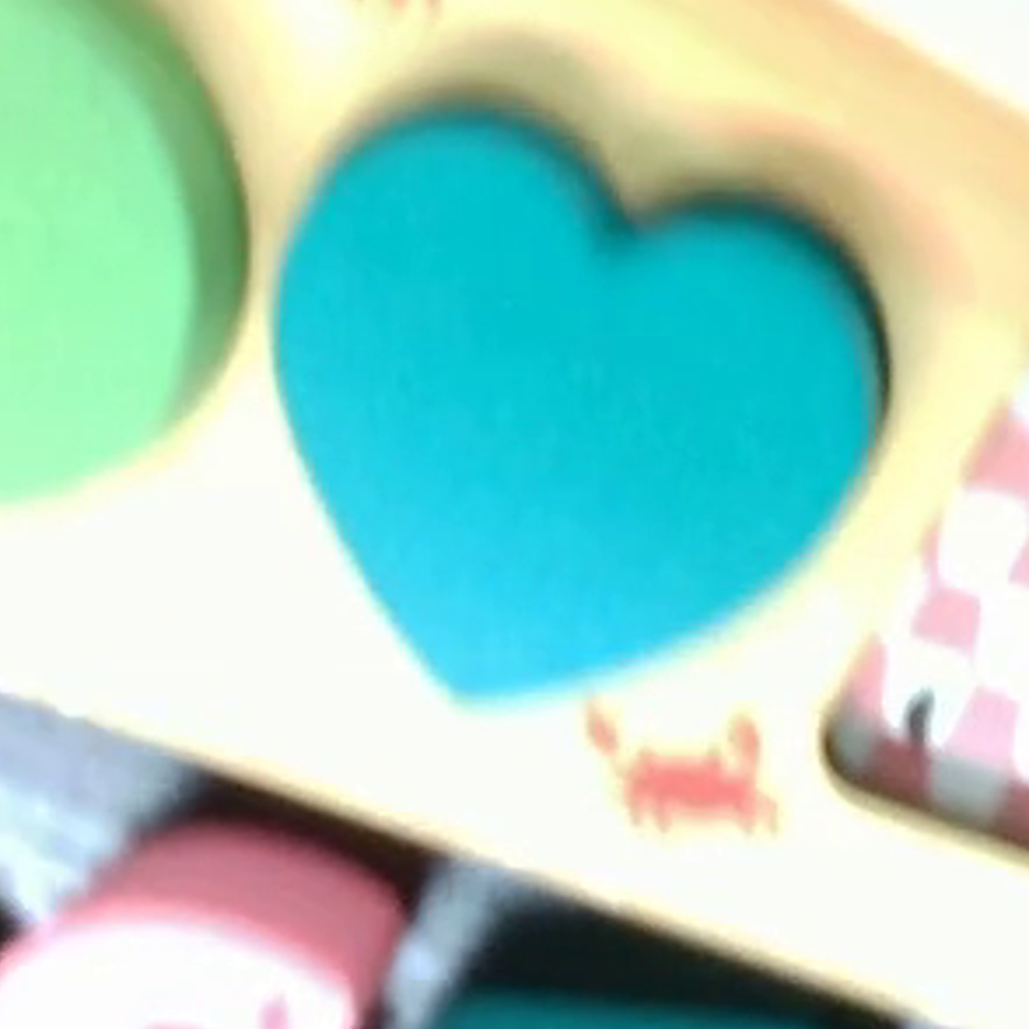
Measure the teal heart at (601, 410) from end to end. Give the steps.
True size: about 3.1 cm
Opposite edges: (452, 112), (709, 625)
Size in the image = sqrt((709 - 452)^2 + (625 - 112)^2) = 574 px
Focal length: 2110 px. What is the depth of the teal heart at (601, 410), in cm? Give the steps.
Depth = focal length * true size / size in the image = 2110 * 3.1 / 574 = 11.4 cm
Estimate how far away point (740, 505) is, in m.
0.115
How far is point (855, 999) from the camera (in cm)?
14.5
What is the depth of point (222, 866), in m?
0.140
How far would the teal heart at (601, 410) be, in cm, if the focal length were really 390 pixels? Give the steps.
Depth = focal length * true size / size in the image = 390 * 3.1 / 574 = 2.1 cm
